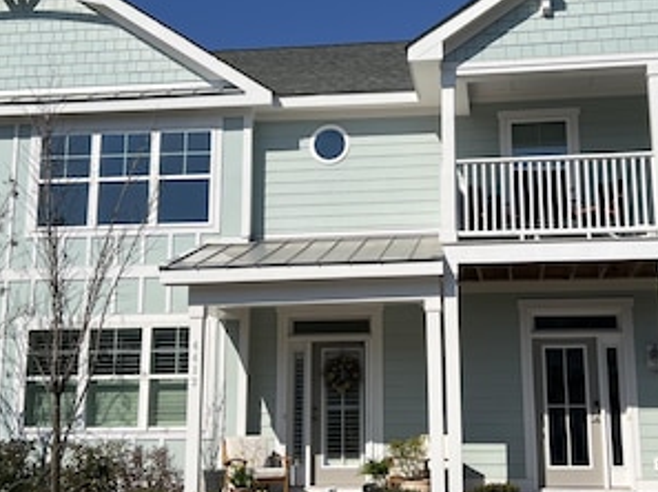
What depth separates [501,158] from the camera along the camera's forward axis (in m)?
14.3

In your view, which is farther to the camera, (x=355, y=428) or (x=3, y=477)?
(x=355, y=428)

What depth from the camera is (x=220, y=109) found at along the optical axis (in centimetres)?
1630

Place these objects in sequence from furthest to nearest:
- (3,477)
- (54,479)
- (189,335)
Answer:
1. (189,335)
2. (3,477)
3. (54,479)

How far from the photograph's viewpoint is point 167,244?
52.9 ft

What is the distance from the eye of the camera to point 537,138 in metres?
15.8

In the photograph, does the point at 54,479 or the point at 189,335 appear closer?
the point at 54,479

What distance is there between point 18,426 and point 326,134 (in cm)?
651

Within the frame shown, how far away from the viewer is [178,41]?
652 inches

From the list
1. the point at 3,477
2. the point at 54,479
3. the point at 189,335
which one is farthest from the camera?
the point at 189,335

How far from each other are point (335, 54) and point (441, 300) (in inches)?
265

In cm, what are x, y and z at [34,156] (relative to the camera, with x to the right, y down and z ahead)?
(-468, -143, 1646)

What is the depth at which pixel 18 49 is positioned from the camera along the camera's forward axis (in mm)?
17224

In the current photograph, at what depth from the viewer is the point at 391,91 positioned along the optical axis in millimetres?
15919

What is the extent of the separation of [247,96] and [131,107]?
6.11 feet

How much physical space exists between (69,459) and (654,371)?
335 inches

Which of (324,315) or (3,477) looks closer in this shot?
(3,477)

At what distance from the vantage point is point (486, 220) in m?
14.7

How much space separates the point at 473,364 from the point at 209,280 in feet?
13.8

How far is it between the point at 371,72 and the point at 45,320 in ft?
21.5

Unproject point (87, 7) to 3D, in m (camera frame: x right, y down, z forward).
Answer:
(-4.02, -3.97, 17.14)

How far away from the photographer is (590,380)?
1506cm

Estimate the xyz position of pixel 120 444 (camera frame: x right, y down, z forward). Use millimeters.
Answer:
(-3038, 2888, 15314)
